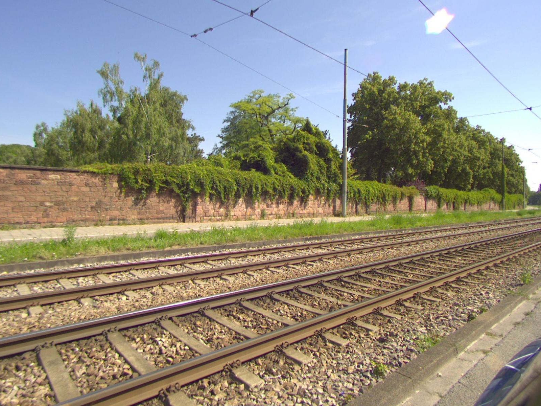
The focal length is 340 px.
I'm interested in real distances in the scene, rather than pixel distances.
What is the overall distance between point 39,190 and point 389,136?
3378cm

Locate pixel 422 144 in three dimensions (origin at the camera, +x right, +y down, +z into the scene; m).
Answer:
(16.25, -6.07, 37.41)

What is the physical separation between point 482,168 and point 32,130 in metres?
92.3

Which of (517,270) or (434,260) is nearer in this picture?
(517,270)

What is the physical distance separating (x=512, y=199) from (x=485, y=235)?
65344 millimetres

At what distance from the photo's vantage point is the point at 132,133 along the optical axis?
1108 inches

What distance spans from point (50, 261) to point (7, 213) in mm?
6011

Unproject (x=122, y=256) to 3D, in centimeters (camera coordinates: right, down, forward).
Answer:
(-343, 119, 759)

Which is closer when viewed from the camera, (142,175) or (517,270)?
(517,270)

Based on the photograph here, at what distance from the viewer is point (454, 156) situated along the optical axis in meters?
56.7

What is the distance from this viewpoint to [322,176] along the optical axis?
23.1 m

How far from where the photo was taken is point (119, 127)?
2740 centimetres

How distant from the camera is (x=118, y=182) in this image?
42.6 ft

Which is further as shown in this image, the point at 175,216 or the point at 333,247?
the point at 175,216

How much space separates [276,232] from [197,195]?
17.9 feet

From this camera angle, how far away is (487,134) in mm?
63804

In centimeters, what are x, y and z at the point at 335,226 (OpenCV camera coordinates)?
(267, 95, 1418)

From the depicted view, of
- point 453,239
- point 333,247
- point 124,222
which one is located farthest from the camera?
point 453,239

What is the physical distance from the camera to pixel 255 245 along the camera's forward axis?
10325mm

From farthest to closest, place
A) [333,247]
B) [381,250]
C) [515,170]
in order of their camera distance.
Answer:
[515,170]
[333,247]
[381,250]

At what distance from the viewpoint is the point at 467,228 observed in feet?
66.8

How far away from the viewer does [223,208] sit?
16973 millimetres

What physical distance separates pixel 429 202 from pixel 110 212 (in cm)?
3451
